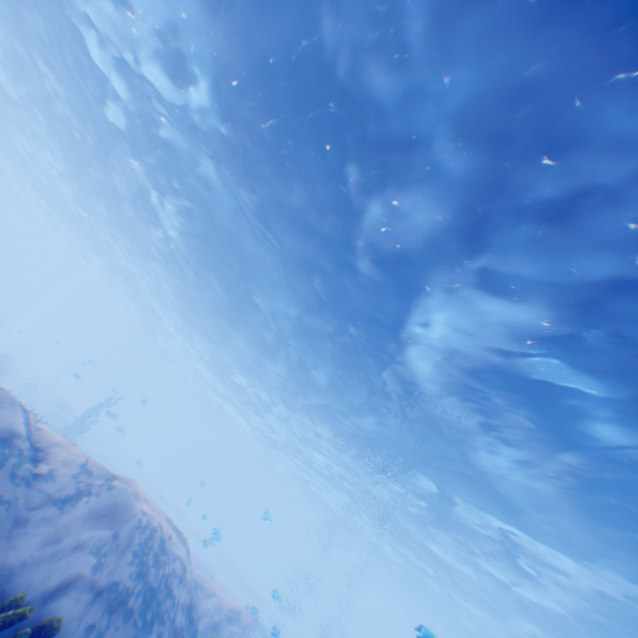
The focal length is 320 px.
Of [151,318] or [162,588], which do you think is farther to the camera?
[151,318]

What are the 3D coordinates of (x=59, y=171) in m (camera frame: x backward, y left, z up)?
(-29.00, 23.61, 13.37)

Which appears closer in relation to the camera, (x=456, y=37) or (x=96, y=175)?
(x=456, y=37)

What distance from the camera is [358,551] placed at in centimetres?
4897

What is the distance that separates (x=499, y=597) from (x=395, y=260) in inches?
1099

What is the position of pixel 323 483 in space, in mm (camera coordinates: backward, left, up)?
(-36875, -519, -19071)

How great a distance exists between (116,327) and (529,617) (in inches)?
3169

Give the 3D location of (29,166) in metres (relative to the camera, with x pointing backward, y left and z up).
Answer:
(-34.72, 31.52, 16.55)

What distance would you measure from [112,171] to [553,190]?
25.1 m

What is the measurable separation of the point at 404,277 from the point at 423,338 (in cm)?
272

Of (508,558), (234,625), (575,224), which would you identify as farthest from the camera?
(508,558)

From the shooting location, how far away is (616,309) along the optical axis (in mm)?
7648

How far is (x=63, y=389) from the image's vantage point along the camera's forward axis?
42969mm

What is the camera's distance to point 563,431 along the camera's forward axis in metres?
10.8

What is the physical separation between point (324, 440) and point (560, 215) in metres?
24.2

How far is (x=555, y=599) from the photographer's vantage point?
59.9 ft

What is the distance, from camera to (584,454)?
10812mm

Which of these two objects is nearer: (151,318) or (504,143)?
(504,143)

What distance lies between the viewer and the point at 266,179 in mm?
12562

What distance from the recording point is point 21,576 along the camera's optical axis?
163 inches

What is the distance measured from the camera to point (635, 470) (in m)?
9.95

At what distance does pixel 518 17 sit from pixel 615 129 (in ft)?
8.91

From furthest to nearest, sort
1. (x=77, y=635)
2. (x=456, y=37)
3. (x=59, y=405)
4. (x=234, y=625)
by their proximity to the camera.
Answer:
1. (x=59, y=405)
2. (x=234, y=625)
3. (x=456, y=37)
4. (x=77, y=635)
